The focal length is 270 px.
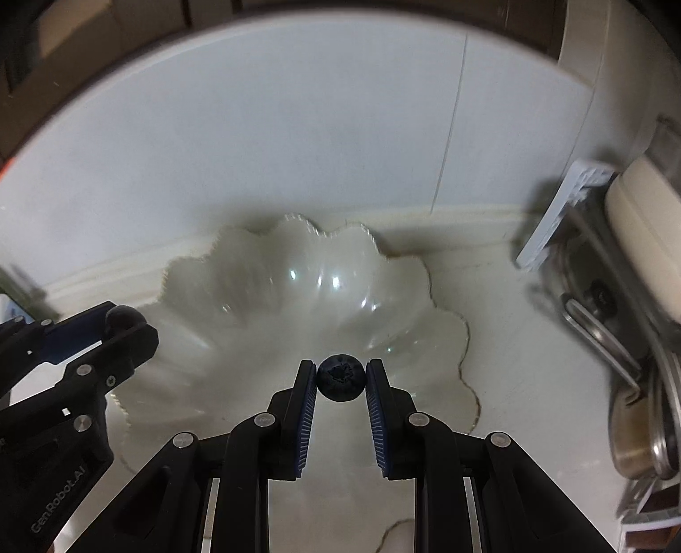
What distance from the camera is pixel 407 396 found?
0.09 metres

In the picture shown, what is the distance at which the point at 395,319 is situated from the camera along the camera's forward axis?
228 mm

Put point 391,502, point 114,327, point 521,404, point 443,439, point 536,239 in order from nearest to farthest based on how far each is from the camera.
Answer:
point 443,439, point 114,327, point 391,502, point 521,404, point 536,239

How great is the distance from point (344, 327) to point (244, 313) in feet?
0.33

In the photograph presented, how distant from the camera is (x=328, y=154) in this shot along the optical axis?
0.22 m

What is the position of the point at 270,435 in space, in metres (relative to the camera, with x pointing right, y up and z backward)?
(-0.021, -0.047, -0.070)

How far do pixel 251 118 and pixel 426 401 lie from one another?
0.829ft

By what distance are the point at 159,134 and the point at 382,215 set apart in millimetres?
230

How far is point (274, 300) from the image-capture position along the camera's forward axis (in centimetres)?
26.6

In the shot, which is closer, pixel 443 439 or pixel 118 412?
pixel 443 439

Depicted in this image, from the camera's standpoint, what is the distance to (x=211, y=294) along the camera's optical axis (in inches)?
9.75

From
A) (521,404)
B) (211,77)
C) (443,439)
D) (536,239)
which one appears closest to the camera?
(443,439)

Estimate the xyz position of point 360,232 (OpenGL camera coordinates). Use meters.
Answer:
(0.018, 0.039, -0.241)

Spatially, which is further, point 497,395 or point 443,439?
point 497,395

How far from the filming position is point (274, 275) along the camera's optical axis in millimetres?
262

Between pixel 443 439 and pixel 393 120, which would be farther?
pixel 393 120

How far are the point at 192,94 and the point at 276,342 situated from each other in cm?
22.9

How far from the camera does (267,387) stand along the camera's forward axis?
222 millimetres

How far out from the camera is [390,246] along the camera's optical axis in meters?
0.30

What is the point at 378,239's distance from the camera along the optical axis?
290 mm

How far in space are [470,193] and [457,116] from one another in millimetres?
100

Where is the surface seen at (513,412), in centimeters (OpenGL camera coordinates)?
(16.9, -12.9, -20.3)

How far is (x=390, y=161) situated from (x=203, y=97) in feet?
0.55
